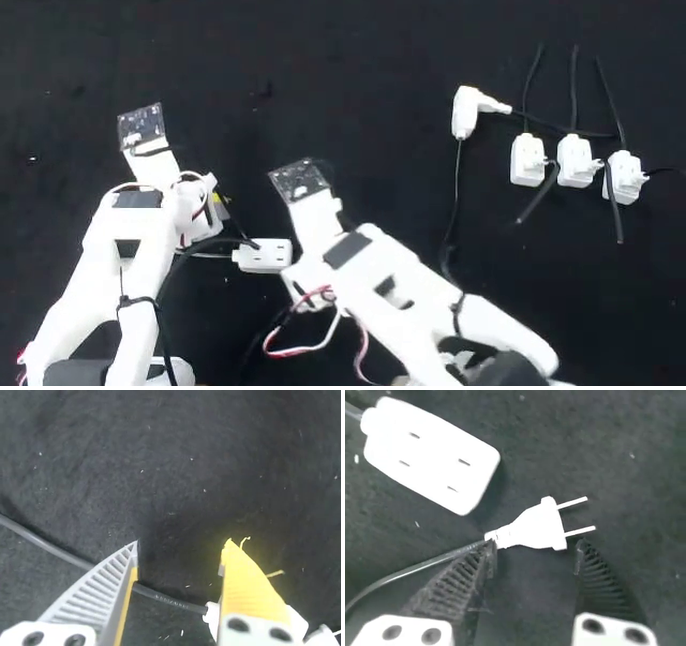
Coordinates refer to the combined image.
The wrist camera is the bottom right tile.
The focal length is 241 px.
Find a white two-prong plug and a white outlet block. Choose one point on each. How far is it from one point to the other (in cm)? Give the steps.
White two-prong plug: pixel (531, 528), depth ≈ 11.4 cm
White outlet block: pixel (430, 454), depth ≈ 10.6 cm
Difference in the image plane ≈ 5.6 cm
Depth difference = 11.4 − 10.6 = 0.8 cm
Total distance = √(difference in the image plane² + depth difference²) = √(5.6² + 0.8²) = 5.7 cm
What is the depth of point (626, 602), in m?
0.086
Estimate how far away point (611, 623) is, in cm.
7.5
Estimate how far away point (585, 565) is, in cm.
10.4
